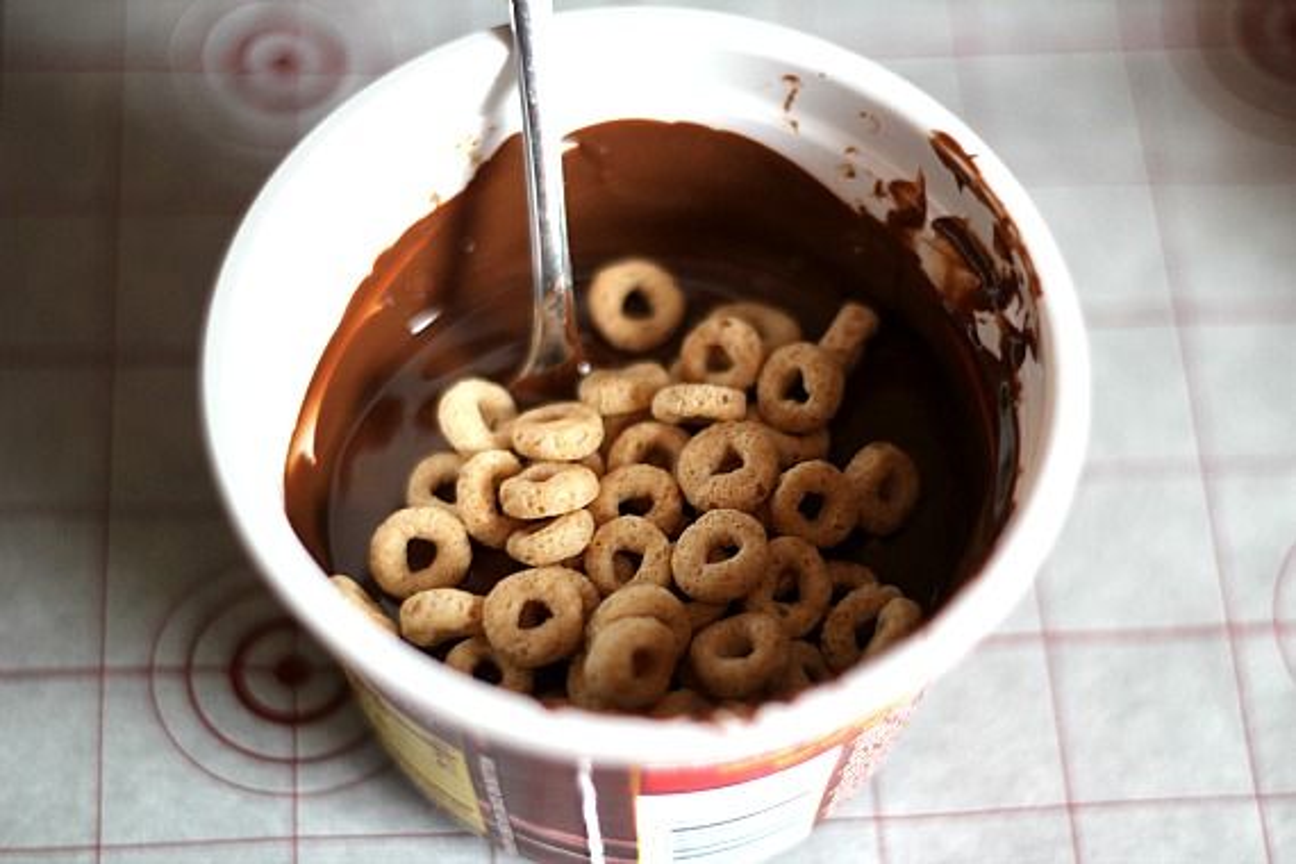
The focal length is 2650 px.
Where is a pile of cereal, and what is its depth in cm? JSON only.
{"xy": [653, 519], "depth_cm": 32.5}
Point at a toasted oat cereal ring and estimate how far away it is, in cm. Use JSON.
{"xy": [419, 551], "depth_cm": 33.5}
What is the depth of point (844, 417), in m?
0.341
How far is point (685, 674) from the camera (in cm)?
31.7
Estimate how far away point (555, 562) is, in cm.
32.2
